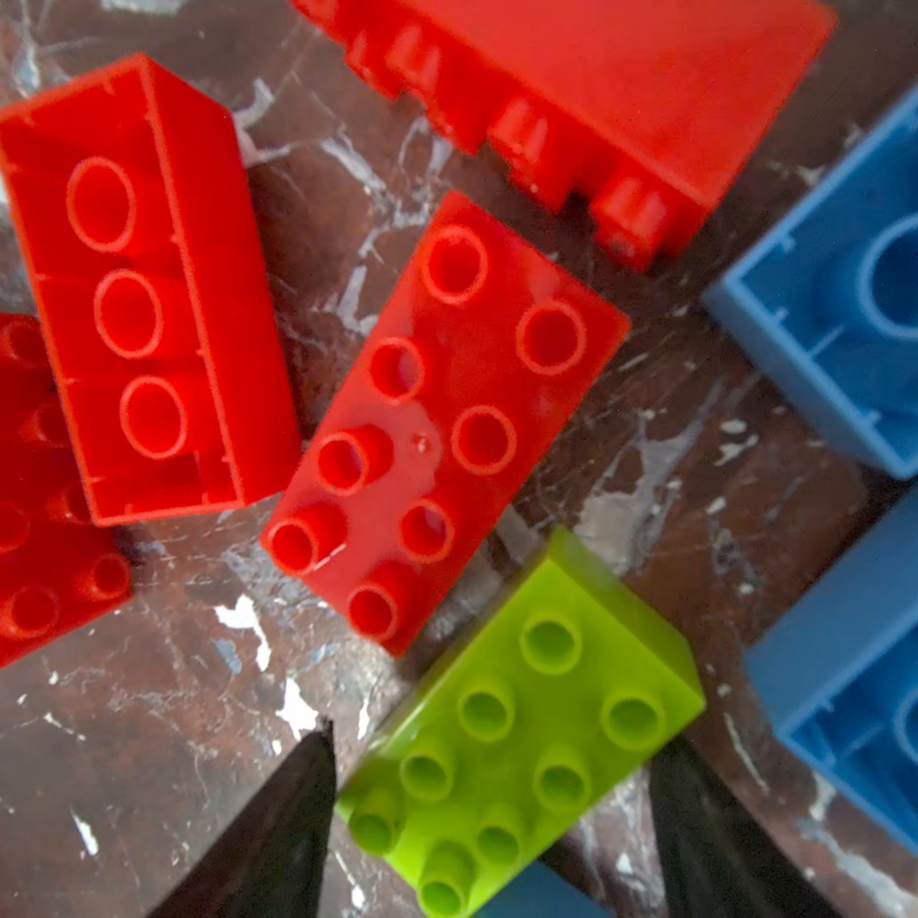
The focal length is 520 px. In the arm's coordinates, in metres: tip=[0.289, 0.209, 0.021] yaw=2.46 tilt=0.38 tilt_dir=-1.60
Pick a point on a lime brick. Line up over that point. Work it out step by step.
Lime brick: pixel (525, 717)
Going straight down, the gripper lands at: (489, 756)
Error right in the picture ≈ 0.007 m
Error up in the picture ≈ 0.013 m
Picture right, in the arm's axes = (cos(yaw), sin(yaw)) = (cos(2.46), sin(2.46)) = (-0.777, 0.630)
Picture up, in the arm's axes = (-sin(yaw), cos(yaw)) = (-0.630, -0.777)
Move = error right × picture right + error up × picture up = 0.007 × (-0.777, 0.630) + 0.013 × (-0.630, -0.777) = (-0.014, -0.006) m
Goal = tip + move = (0.289, 0.209) + (-0.014, -0.006) = (0.275, 0.203) m
Length of the move = √((-0.014)² + (-0.006)²) = 0.015 m
Lined up to begin with (within 0.02 m)? 0.015 < 0.02, so yes
